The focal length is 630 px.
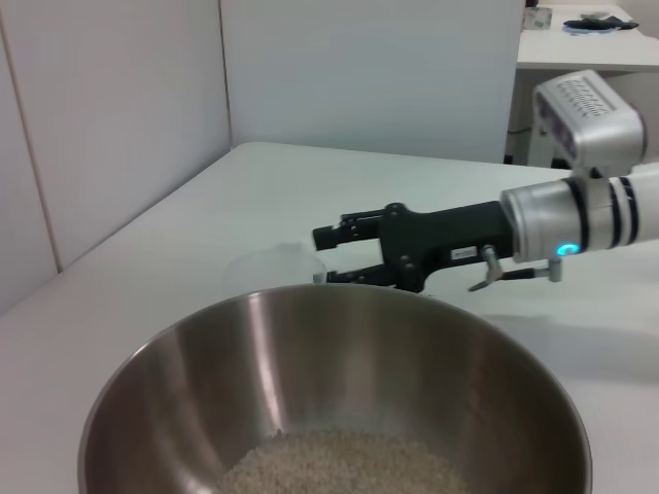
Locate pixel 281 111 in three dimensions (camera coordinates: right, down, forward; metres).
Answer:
(-0.057, -0.193, 0.875)

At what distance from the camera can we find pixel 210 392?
361mm

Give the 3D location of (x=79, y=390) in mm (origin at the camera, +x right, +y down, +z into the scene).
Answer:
(-167, 97, 434)

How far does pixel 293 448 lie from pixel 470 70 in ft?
1.971

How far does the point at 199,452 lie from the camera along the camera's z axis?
0.348 meters

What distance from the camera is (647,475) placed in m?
0.360

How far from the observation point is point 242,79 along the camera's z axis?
2.823ft

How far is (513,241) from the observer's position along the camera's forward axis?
1.476 ft

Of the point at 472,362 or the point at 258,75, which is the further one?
the point at 258,75

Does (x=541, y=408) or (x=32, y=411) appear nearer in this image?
(x=541, y=408)

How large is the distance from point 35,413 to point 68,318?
0.364ft

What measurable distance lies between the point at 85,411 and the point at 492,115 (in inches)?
25.19

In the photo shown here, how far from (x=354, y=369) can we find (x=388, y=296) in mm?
51

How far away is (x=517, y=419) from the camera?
322 mm

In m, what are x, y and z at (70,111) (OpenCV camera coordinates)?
(-0.223, -0.122, 0.560)

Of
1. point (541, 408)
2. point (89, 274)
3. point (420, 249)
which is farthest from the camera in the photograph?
point (89, 274)

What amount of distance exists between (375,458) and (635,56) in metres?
1.495

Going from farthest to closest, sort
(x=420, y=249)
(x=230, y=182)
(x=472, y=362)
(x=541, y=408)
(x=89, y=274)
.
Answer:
(x=230, y=182), (x=89, y=274), (x=420, y=249), (x=472, y=362), (x=541, y=408)

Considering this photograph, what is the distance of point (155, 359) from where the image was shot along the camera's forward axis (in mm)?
332

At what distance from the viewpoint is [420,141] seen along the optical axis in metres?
0.870

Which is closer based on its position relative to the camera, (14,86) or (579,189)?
(579,189)

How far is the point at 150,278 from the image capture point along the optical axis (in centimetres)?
56.5

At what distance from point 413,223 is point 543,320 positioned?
5.24 inches
